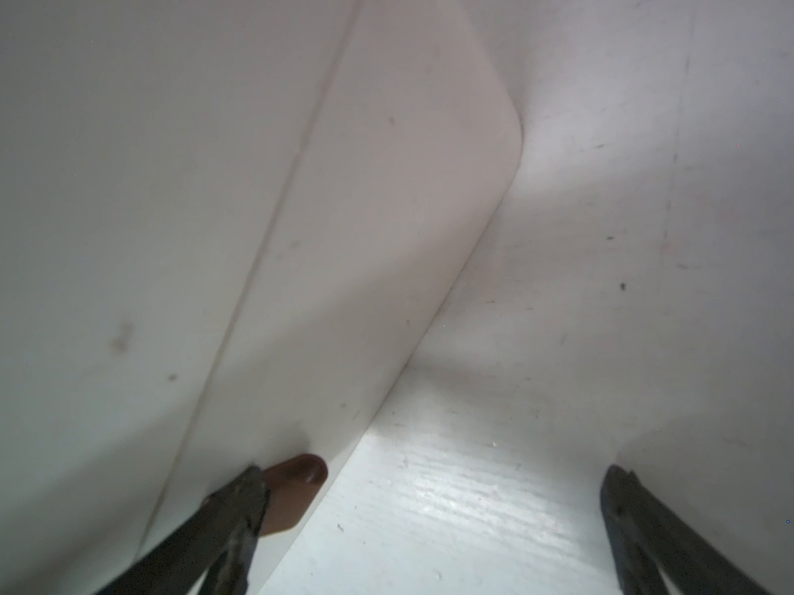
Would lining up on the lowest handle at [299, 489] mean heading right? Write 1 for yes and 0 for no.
0
